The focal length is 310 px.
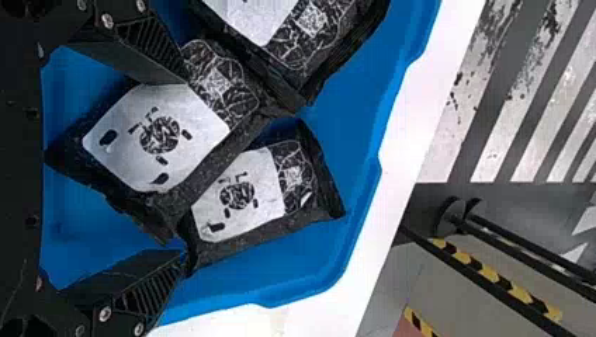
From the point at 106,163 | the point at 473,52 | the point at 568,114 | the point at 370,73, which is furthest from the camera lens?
the point at 568,114

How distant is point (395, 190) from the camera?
398 mm

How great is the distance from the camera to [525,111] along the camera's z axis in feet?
7.482

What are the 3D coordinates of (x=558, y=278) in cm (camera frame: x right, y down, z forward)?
(146.8, 63.0, 170.0)

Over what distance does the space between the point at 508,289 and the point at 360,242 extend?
206.1cm

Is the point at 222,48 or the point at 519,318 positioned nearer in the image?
the point at 222,48

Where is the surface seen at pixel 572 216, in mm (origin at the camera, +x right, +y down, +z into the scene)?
(4108, 745, 4510)

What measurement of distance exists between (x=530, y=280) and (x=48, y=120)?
2.606 m

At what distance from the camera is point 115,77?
0.591 feet

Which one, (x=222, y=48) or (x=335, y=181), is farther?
(x=335, y=181)

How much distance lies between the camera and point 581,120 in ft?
9.993

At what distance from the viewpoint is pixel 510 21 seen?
5.649ft

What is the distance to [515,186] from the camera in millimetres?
2775

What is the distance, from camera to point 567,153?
127.23 inches

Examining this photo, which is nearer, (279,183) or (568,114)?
(279,183)

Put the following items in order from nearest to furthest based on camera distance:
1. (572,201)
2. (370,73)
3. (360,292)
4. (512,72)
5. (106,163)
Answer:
(106,163) → (370,73) → (360,292) → (512,72) → (572,201)

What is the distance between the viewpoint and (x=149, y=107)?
173 millimetres

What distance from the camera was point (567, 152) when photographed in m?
3.204

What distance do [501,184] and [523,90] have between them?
834mm

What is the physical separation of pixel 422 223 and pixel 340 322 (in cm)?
183.8

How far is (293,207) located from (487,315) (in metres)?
2.316

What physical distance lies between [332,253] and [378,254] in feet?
0.662

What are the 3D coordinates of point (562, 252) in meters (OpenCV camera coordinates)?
(4.535, 1.456, 5.164)
